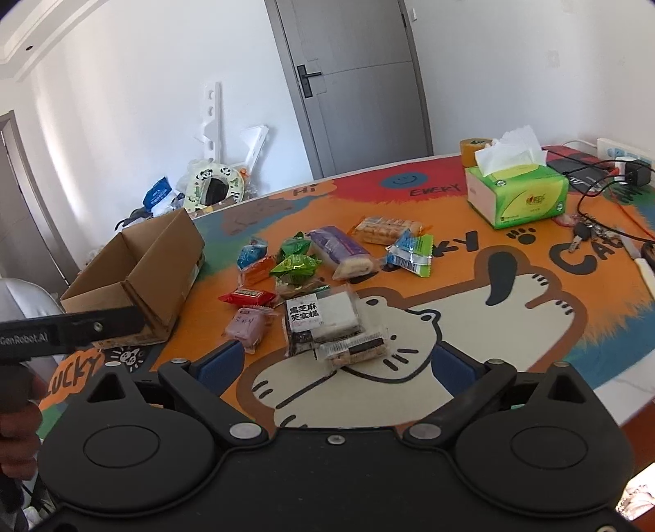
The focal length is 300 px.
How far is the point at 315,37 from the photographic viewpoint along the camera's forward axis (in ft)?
4.953

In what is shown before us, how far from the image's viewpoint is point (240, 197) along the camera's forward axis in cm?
178.0

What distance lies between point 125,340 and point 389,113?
6.521ft

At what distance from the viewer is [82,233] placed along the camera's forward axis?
210.5cm

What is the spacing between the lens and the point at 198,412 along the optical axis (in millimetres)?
61

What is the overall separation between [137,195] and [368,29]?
2.058 meters

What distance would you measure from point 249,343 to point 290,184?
1913mm

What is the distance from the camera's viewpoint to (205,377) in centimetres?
9.8

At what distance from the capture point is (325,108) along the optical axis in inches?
70.35

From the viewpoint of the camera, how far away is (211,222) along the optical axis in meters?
0.642

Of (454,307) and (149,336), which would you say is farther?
(149,336)

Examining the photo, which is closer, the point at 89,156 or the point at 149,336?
the point at 149,336

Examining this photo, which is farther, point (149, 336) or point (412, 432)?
point (149, 336)

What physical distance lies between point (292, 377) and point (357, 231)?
21.9 cm

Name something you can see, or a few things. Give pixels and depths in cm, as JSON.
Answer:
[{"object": "black-and-white cake pack", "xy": [319, 319], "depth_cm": 26.7}, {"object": "small bar", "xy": [354, 348], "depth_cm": 24.4}, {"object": "green tissue box", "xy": [518, 197], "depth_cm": 33.0}]

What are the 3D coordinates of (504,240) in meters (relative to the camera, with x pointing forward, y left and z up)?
(0.342, -0.211, 0.038)

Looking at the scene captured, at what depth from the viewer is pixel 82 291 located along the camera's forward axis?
12.98 inches

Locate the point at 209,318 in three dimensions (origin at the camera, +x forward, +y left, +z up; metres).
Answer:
(0.352, 0.155, -0.059)
